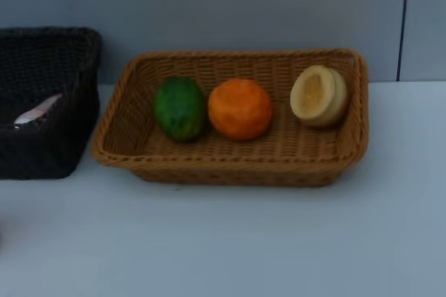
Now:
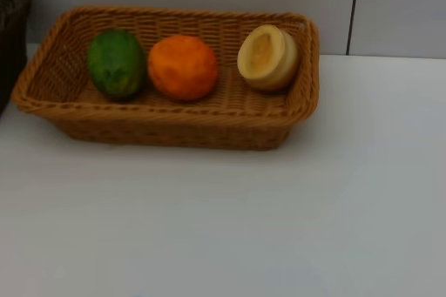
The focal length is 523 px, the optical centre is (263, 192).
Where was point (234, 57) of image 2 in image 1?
[287, 94]
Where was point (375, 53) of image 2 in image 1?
[426, 79]
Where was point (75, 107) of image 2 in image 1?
[146, 160]
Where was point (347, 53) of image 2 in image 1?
[397, 79]
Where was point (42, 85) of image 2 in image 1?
[115, 136]
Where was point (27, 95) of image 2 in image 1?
[103, 147]
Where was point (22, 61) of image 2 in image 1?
[95, 106]
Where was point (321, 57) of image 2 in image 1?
[372, 86]
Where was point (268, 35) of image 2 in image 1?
[318, 76]
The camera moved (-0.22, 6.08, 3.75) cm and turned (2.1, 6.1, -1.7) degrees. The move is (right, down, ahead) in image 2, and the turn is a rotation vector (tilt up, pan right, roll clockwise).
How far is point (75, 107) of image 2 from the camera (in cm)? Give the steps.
In image 1: (146, 160)
Lens distortion: small
With the camera's turn undone = (146, 160) rotated by (-2.1, -6.1, 1.7) degrees = (87, 174)
Parallax in y = 174 - 107 = 67 px
Pixels from centre = 174 - 192 = -18 px
Depth = (focal length · move down - pixels from centre · move ahead) / parallax = (523 · 6.08 - (-18) · 3.75) / 67 = (3179.84 - (-67.5)) / 67 = 3247.34 / 67 = 48.5 cm
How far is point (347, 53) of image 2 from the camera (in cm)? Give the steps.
In image 1: (397, 79)
Lens distortion: small
With the camera's turn undone = (397, 79) rotated by (-2.1, -6.1, 1.7) degrees = (341, 104)
Parallax in y = 104 - 53 = 51 px
Pixels from centre = 104 - 192 = -88 px
Depth = (focal length · move down - pixels from centre · move ahead) / parallax = (523 · 6.08 - (-88) · 3.75) / 51 = (3179.84 - (-330)) / 51 = 3509.84 / 51 = 68.8 cm
